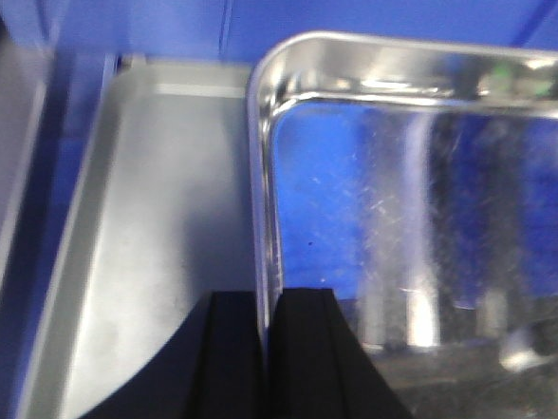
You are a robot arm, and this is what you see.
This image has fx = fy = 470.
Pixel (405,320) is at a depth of 7.4 inches.
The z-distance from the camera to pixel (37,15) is 9.6 inches.
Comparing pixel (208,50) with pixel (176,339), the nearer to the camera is pixel (176,339).
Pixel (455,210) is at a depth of 8.1 inches.
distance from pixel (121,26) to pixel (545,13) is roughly 9.6 inches
